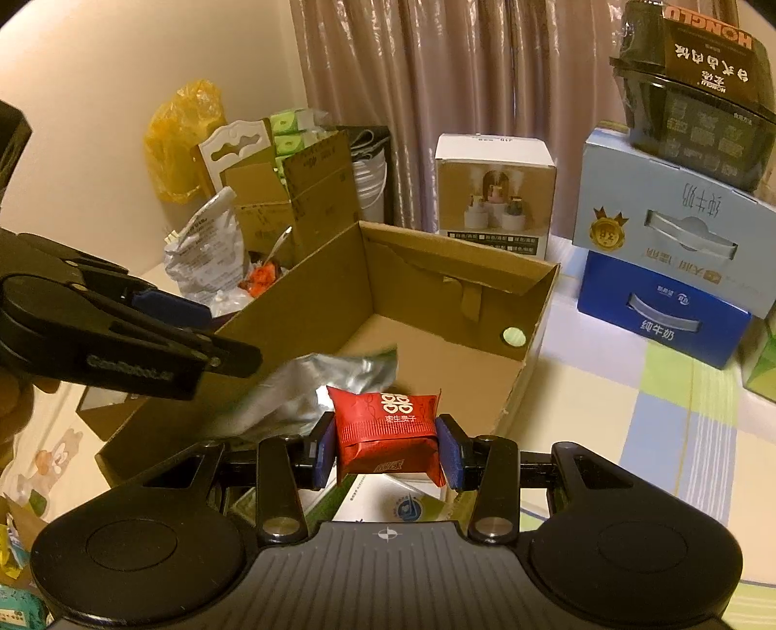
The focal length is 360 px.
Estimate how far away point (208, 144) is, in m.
1.041
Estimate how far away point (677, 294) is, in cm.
31.4
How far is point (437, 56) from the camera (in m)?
1.088
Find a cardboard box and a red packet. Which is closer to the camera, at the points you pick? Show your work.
Cardboard box: pixel (494, 182), depth ~ 35.6 cm
Red packet: pixel (383, 432), depth ~ 12.7 cm
Compare the depths: 12.7 < 35.6
Answer: red packet
